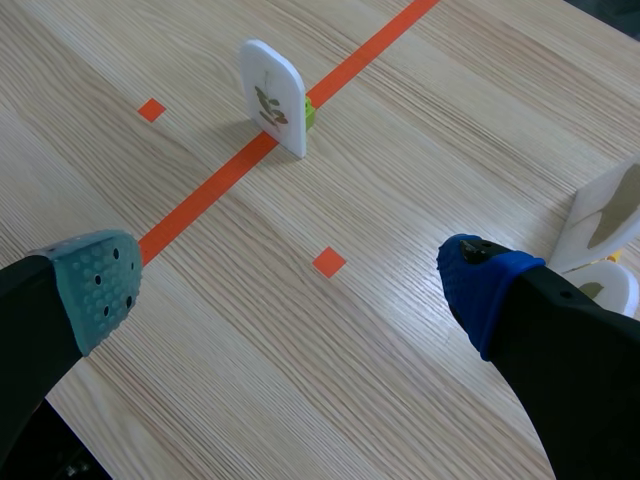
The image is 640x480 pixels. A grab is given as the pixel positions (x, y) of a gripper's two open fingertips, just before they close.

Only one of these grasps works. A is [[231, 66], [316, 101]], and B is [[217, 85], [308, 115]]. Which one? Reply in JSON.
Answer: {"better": "A", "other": "slips"}

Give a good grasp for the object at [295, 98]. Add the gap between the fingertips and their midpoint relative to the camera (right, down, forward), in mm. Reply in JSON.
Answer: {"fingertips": [[233, 58], [314, 113]], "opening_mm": 81, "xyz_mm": [-40, -115, 294]}

